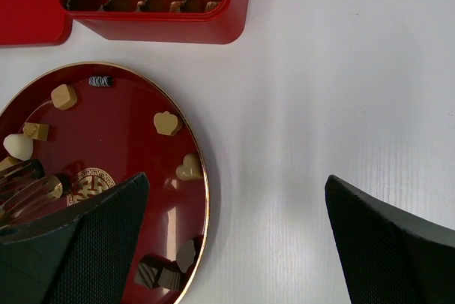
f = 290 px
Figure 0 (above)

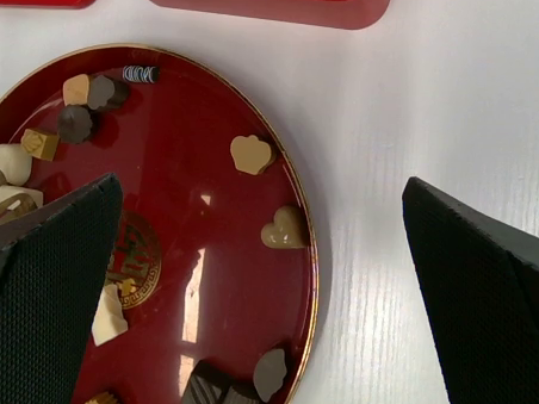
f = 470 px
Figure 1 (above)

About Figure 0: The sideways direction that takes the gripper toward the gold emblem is left.
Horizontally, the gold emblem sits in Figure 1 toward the left.
